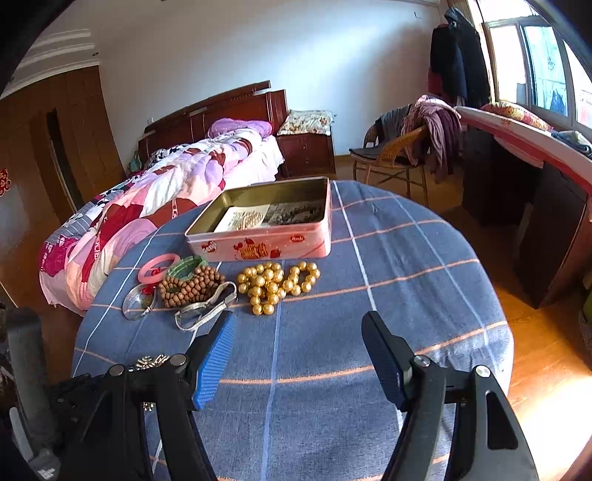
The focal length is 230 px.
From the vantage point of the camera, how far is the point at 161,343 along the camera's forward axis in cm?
19.9

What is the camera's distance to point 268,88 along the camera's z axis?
1.830 meters

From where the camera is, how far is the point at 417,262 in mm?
224

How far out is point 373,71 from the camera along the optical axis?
1631 millimetres

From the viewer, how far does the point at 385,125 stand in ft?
4.032

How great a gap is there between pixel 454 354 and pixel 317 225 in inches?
7.30

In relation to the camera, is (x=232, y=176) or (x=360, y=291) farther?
(x=232, y=176)

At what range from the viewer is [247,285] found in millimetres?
237

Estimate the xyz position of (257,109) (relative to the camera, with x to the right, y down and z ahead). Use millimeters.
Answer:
(-399, -1424, 1878)

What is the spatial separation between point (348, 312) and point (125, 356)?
0.826 feet

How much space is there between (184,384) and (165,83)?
10.455 feet

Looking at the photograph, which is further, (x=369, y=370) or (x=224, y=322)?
(x=369, y=370)

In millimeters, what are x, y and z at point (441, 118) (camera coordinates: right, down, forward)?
(678, -647, 775)

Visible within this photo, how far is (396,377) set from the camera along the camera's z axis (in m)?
0.066

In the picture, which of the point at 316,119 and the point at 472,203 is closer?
the point at 472,203

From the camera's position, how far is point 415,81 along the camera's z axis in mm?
1592

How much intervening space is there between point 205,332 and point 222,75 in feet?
8.781

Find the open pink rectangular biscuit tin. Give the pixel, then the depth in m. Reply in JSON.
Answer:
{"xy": [259, 246], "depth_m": 0.272}
